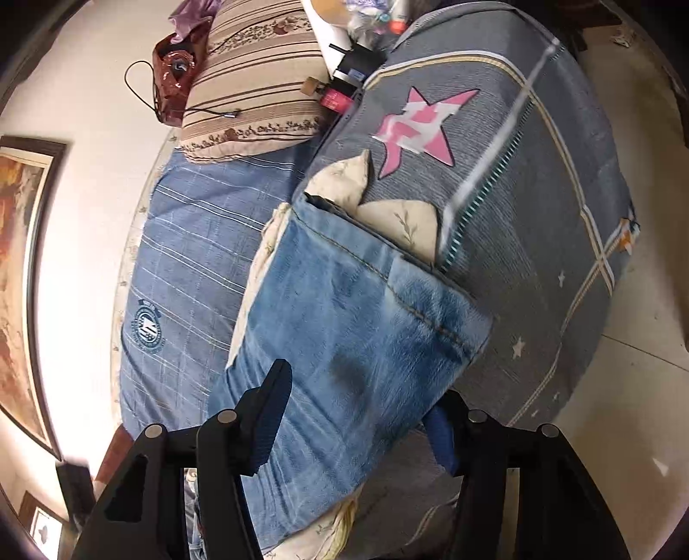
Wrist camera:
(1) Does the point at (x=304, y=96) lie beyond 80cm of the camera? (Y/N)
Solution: N
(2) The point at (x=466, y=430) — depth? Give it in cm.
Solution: 6.9cm
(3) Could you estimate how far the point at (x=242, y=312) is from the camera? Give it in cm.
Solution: 53.2cm
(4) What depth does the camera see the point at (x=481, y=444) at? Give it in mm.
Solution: 61mm
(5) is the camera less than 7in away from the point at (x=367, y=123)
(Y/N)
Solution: N
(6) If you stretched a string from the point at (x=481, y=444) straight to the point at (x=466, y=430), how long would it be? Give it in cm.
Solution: 0.9cm
